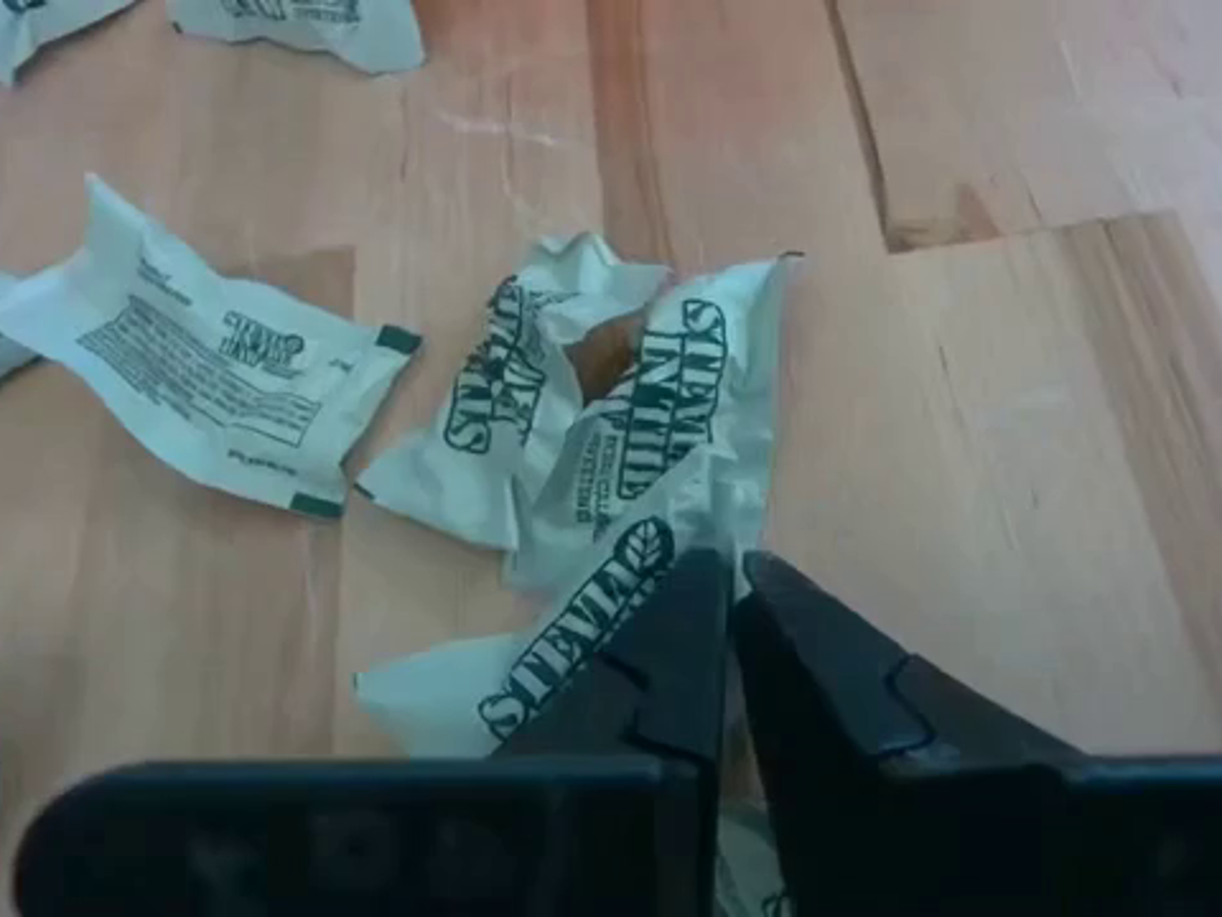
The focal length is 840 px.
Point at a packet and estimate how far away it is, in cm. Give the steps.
Location: (243, 380)
Endpoints: (38, 275), (359, 435)
Span in the image = √((359 − 38)² + (435 − 275)²) = 359 px
Actual span ≈ 5.6 cm
Depth = focal length × actual span / span in the image = 840 × 5.6 / 359 = 13.1 cm
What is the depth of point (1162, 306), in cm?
11.9
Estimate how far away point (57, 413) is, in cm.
13.8
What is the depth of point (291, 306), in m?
0.135
